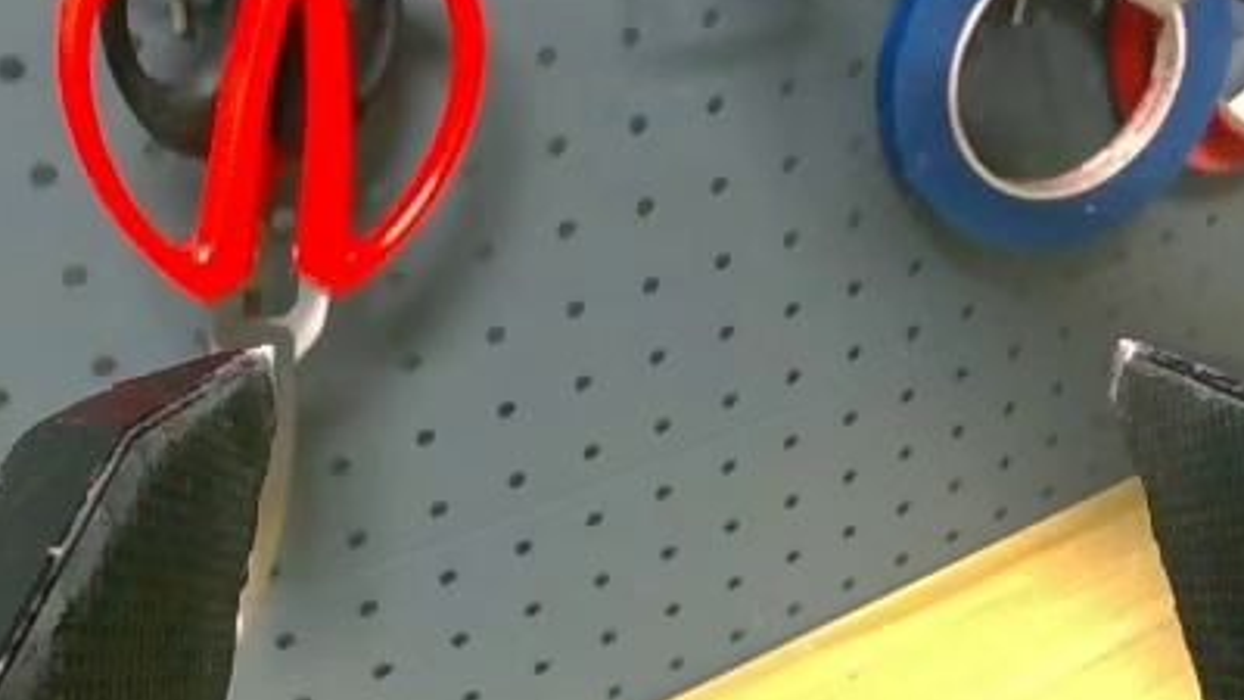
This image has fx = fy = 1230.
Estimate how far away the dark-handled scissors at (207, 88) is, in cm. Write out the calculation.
Actual size ≈ 8.7 cm
Opposite edges: (60, 88), (480, 88)
Apparent size = 480 - 60 = 420 px
Distance from the camera = focal length × actual size / apparent size = 1230 × 8.7 / 420 = 25.5 cm
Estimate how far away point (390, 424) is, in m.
0.328
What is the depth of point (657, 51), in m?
0.321
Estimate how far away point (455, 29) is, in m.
0.264
